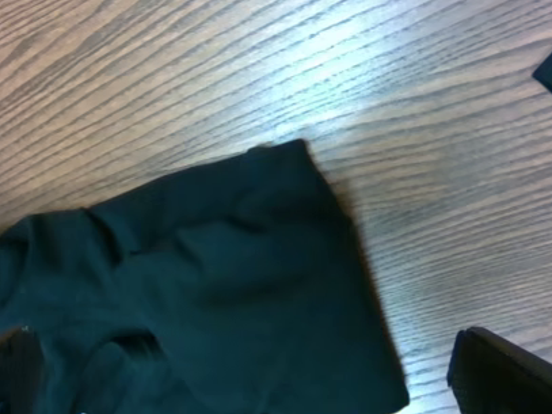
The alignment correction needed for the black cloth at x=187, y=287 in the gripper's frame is 0.034 meters to the left and 0.086 meters down.
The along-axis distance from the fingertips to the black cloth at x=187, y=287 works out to 0.136 meters.
